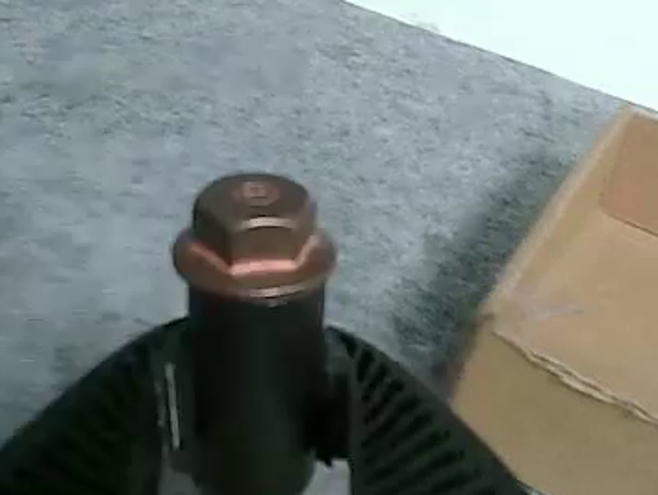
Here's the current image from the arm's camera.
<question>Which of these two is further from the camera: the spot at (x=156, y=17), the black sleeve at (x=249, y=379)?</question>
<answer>the spot at (x=156, y=17)</answer>
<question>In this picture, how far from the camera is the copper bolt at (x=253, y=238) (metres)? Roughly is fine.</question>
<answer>0.11 meters</answer>
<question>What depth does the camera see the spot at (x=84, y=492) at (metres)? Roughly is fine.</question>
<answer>0.09 meters</answer>
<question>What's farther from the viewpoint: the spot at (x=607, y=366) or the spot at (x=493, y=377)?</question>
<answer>the spot at (x=607, y=366)</answer>
